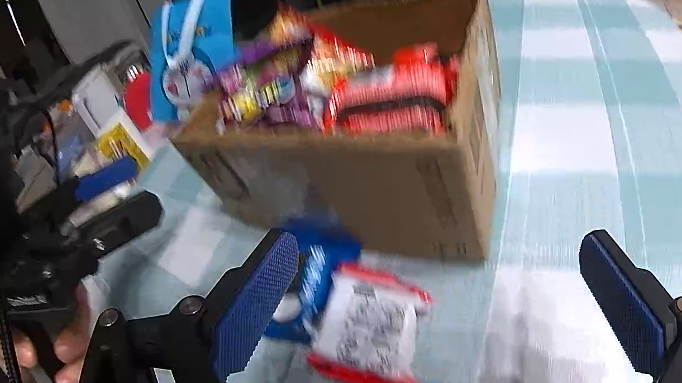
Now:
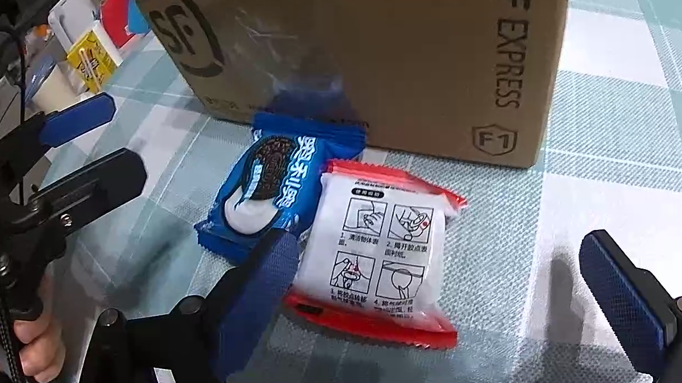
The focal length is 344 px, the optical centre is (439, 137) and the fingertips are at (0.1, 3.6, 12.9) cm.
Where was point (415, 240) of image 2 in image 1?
[394, 325]
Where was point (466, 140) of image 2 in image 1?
[431, 249]
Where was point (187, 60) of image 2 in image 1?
[217, 184]
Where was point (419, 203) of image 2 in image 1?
[398, 300]
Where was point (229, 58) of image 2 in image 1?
[251, 189]
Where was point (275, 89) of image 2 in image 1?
[289, 213]
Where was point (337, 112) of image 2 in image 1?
[337, 230]
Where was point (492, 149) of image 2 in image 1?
[451, 254]
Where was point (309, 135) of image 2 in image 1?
[317, 244]
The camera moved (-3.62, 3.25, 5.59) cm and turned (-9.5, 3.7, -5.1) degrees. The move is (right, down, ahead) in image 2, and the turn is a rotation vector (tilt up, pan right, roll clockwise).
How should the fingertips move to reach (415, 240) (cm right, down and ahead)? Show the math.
Match in image 1: (394, 325)
Lens distortion: too large to triangulate
Depth by eye ≈ 12.9 cm
Right of the camera = (x - centre x) × depth / focal length = (415 - 439) × 12.9 / 344 = -0.9 cm
Down from the camera = (y - centre y) × depth / focal length = (240 - 137) × 12.9 / 344 = 3.9 cm
From the fingertips = (right, down, depth) - fingertips = (-0.9, 3.9, 12.9) - (0.1, 3.6, 12.9) = (-1.0, 0.3, 0.0) cm
Between the fingers? yes
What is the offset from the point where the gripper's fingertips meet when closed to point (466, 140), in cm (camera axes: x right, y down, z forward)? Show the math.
Match in image 1: (431, 249)
Lens distortion: small
Corrected for the turn = (431, 249) rotated by (9.5, -3.7, 5.1) degrees = (402, 187)
Shift in x = 402 - 466 = -64 px
Pixels from centre = 402 - 439 = -37 px
Depth = (focal length × move right - pixels from centre × move ahead) / shift = (344 × (-3.62) - (-37) × 5.59) / (-64) = (-1245.28 - (-206.83)) / (-64) = -1038.45 / (-64) = 16.2 cm
Right of the camera = (x - centre x) × depth / focal length = (466 - 439) × 16.2 / 344 = 1.3 cm
Down from the camera = (y - centre y) × depth / focal length = (140 - 137) × 16.2 / 344 = 0.1 cm
From the fingertips = (right, down, depth) - fingertips = (1.3, 0.1, 16.2) - (0.1, 3.6, 12.9) = (1.2, -3.5, 3.3) cm
Between the fingers? no
